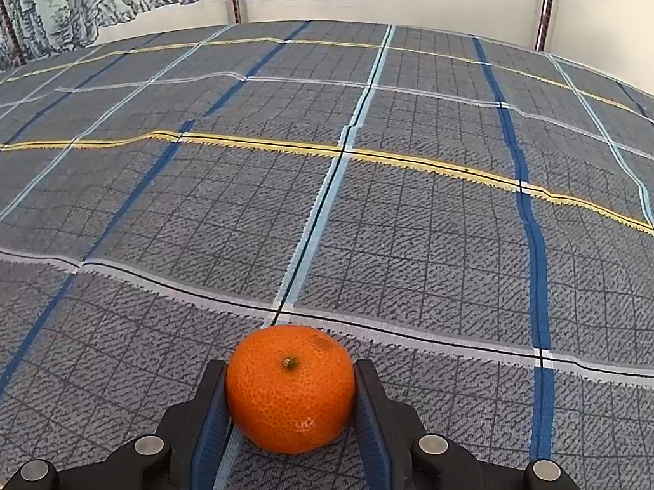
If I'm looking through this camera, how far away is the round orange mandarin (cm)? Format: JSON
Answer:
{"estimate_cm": 10}
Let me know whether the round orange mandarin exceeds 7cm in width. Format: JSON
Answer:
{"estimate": false}
